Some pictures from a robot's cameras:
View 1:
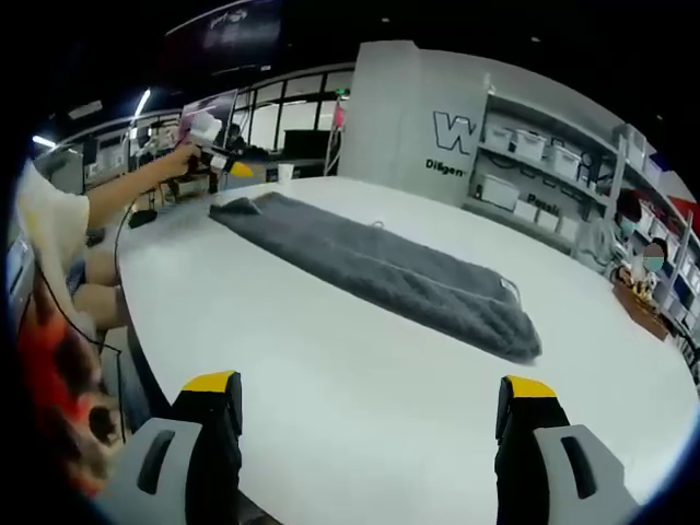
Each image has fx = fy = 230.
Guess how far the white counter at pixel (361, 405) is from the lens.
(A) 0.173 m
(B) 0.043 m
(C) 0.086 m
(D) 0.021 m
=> A
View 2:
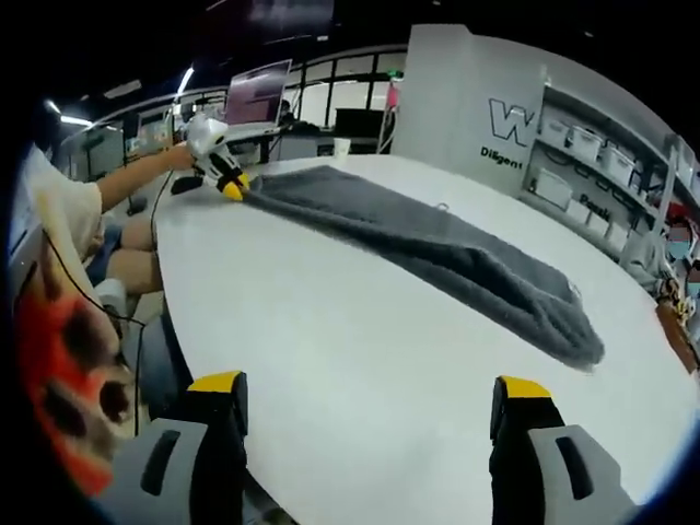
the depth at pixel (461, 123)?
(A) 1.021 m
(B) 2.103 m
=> B
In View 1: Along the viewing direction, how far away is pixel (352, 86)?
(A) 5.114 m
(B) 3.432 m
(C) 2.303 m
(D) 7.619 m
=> C
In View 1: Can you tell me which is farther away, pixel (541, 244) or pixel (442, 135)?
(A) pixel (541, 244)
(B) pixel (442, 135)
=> B
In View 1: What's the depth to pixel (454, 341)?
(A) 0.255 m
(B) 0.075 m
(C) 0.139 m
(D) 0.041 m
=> A
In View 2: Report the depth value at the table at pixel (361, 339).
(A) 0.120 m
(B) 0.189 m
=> B
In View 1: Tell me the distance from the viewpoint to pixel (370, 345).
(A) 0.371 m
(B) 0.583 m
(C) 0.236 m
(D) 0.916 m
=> C
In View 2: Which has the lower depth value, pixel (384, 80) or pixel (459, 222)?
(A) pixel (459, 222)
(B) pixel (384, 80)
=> A
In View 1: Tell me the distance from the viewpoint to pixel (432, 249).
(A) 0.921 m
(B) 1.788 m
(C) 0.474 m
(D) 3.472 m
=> C
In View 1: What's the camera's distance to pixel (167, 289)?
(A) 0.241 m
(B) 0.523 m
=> A
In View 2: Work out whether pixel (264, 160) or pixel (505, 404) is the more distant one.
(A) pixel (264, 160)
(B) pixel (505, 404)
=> A
